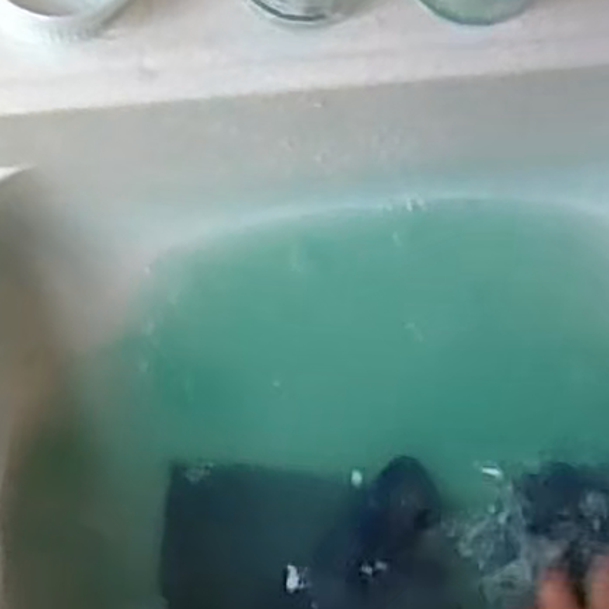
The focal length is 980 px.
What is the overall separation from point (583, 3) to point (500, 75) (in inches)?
1.75

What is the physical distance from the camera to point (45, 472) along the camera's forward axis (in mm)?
531

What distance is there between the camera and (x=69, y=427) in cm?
53.7

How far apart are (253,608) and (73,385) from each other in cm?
16.1

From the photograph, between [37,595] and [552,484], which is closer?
[37,595]

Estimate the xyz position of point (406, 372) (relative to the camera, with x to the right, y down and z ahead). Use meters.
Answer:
(0.060, 0.041, 0.583)

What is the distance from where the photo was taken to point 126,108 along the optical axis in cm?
41.9

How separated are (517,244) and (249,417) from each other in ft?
0.618

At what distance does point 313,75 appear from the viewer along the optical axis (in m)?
0.422

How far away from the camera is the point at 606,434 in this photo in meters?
0.580

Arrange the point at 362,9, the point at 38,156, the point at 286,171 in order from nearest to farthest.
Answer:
1. the point at 362,9
2. the point at 38,156
3. the point at 286,171

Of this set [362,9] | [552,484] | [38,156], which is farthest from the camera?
[552,484]

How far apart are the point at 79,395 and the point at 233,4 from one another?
23.4 centimetres

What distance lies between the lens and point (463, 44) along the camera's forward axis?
43.3cm

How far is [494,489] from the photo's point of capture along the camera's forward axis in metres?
0.574

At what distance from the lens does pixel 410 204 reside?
581 mm

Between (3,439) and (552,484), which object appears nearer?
(3,439)

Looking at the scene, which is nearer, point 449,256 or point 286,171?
point 286,171

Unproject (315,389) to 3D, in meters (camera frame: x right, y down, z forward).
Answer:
(0.006, 0.050, 0.571)

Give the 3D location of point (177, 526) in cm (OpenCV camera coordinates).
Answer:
(-7.1, 12.5, 53.9)

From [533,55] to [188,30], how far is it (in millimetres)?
149

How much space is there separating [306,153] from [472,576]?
0.849 feet

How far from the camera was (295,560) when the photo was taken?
54.7 centimetres
